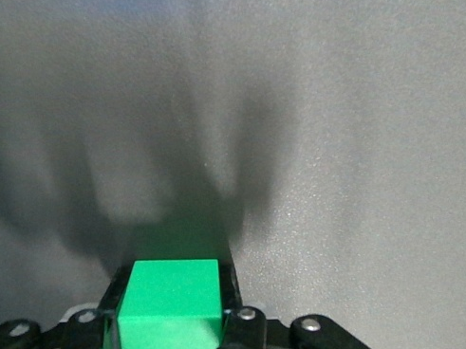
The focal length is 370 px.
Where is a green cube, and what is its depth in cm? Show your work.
Location: (170, 321)
Edge pixels: (117, 322), (221, 322)
Span in the image = 221 - 117 = 104 px
Real span ≈ 3.4 cm
Distance = focal length * real span / span in the image = 370 * 3.4 / 104 = 12.1 cm
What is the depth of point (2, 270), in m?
0.152
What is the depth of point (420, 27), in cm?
12.0
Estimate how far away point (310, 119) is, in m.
0.131
